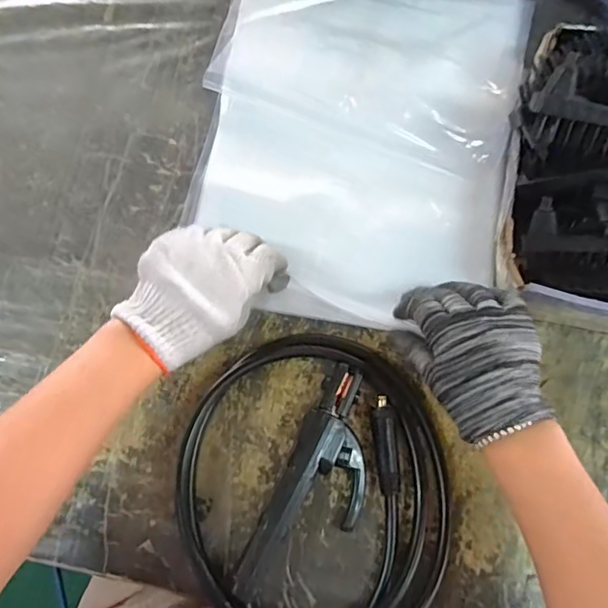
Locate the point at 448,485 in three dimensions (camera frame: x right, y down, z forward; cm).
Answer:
(12.0, 15.1, 42.6)

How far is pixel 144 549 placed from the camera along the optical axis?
408 mm

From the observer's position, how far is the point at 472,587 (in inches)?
15.98

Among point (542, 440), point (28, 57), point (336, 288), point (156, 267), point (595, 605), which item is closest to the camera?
point (595, 605)

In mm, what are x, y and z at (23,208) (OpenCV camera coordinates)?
(-267, -90, 489)

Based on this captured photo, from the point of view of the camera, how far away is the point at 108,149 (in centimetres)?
50.9

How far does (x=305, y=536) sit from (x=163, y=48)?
0.487 metres

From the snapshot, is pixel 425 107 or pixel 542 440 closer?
pixel 542 440

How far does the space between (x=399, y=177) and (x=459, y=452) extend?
0.812 feet

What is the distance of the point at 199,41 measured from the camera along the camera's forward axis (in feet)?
1.764

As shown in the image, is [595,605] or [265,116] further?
[265,116]

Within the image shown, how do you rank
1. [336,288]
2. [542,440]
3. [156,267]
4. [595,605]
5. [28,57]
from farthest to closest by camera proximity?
[28,57] > [336,288] > [156,267] > [542,440] > [595,605]

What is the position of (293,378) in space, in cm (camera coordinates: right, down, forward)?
(-0.9, 6.6, 44.8)

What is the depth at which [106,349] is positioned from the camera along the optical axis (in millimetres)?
346

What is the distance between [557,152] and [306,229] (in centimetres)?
20.6

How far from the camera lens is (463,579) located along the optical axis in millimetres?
408

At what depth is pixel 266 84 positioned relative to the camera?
0.498m

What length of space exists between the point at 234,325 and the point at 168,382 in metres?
0.106

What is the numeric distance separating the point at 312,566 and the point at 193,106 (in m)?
0.437

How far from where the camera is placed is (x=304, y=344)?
45.9 centimetres

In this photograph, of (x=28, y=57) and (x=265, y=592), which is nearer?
(x=265, y=592)

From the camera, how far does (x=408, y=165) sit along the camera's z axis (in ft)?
1.566

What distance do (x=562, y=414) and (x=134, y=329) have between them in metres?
0.357
